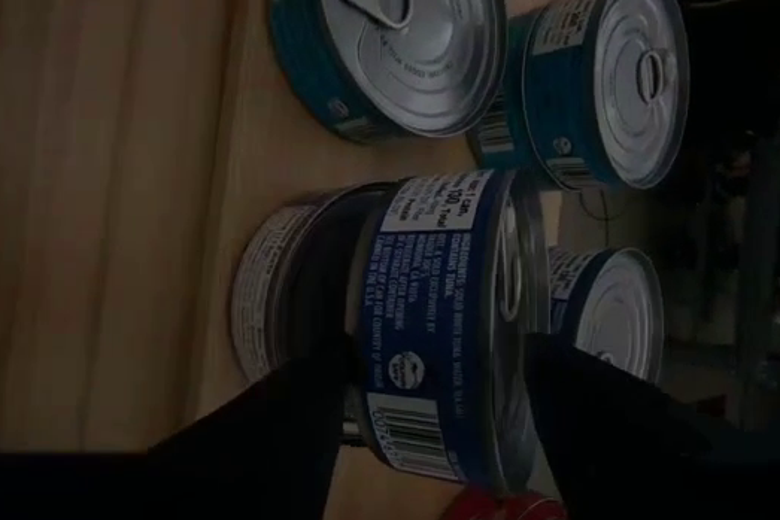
(1) Is the gripper to the left of the red tin at [506, 513] in the image?
Options: No | Yes
Solution: Yes
(2) Check whether the blue-labelled tin at [431, 298] sits less than 4 centimeters away from the jaw tips.
Options: Yes | No
Solution: Yes
(3) In the gripper frame, how far must I translate up or down so I'm aligned with the red tin at [506, 513]?
Options: down by 12 centimeters | up by 12 centimeters
Solution: down by 12 centimeters
